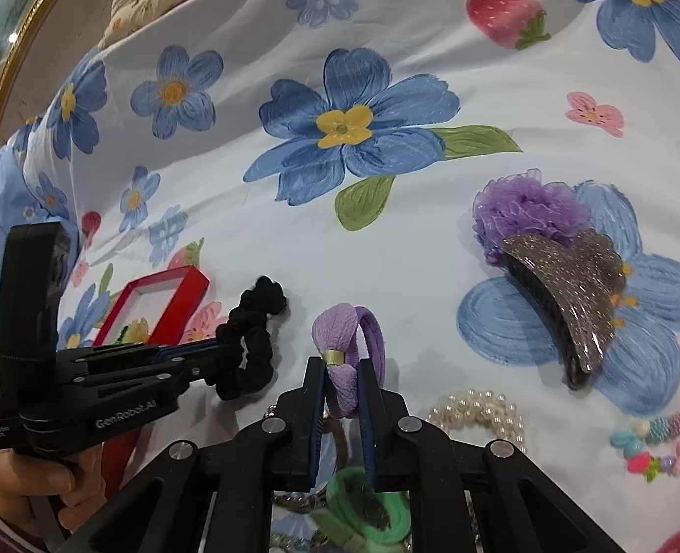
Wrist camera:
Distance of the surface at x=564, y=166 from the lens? 0.196 m.
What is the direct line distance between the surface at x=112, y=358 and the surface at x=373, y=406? 0.174 m.
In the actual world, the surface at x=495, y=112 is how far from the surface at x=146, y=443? 0.474 m.
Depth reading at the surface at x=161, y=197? 0.456 m.
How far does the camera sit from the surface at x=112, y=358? 0.154 m.
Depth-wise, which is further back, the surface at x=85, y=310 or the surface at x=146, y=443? The surface at x=85, y=310.
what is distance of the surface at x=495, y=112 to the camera 0.268 m.
